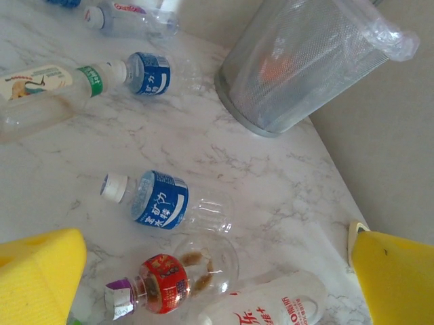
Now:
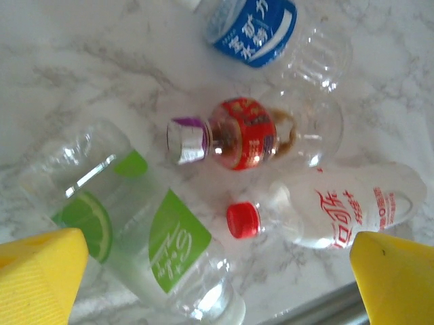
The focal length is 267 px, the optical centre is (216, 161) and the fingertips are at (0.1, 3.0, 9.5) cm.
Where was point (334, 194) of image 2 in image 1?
[250, 313]
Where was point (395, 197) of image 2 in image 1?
[302, 301]
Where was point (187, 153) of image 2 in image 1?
[119, 310]
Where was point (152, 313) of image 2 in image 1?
out of view
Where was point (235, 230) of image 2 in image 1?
out of view
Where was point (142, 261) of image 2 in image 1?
out of view
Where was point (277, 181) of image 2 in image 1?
[202, 312]
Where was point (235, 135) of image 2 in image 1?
[156, 286]
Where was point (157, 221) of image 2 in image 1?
out of view
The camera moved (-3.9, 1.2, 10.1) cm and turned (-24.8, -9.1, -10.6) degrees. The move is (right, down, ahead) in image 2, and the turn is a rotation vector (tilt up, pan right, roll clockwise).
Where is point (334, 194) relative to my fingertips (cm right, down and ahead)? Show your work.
In image 1: (250, 313)
Lens distortion: small
Corrected for the turn = (250, 313) rotated by (24.8, 9.1, 10.6) degrees = (271, 193)
Shift in x = 271 - 334 = -63 px
Pixels from centre = 271 - 216 = 55 px
Depth = (focal length · move right - pixels from centre · move ahead) / shift = (267 · (-3.9) - 55 · 10.1) / (-63) = (-1041.3 - 555.5) / (-63) = -1596.8 / (-63) = 25.3 cm
Right of the camera ≈ 11.4 cm
Down from the camera ≈ 3.2 cm
From the fingertips = (right, down, depth) - fingertips = (11.4, 3.2, 25.3) - (0.1, 3.0, 9.5) = (11.3, 0.2, 15.8) cm
Would closing now pinch that exact spot? no
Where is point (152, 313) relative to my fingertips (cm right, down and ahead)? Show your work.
In image 1: out of view, so can't triangulate
Estimated depth ≈ 19.5 cm
Right of the camera ≈ -4.7 cm
Down from the camera ≈ 11.3 cm
From the fingertips = (right, down, depth) - fingertips = (-4.7, 11.3, 19.5) - (0.1, 3.0, 9.5) = (-4.8, 8.3, 10.0) cm
Would closing now pinch that exact spot? no
